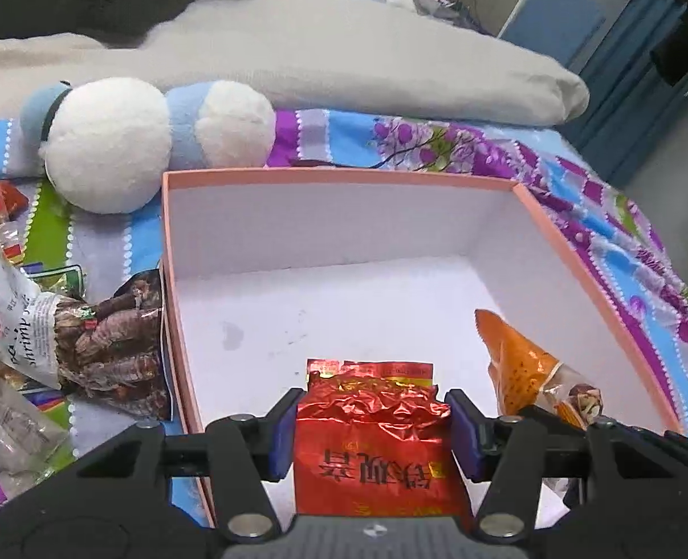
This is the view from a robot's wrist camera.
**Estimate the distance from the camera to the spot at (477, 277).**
47.6 cm.

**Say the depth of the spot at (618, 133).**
189.9 cm.

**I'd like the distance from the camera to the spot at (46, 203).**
35.4 cm.

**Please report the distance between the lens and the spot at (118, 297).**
27.8 cm.

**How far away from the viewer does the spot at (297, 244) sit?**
37.6 cm.

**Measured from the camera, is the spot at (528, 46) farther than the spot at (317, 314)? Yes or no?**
Yes.

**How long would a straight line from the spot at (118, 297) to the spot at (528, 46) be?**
186.9 cm.

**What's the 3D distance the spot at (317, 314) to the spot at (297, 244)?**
6.5 cm.

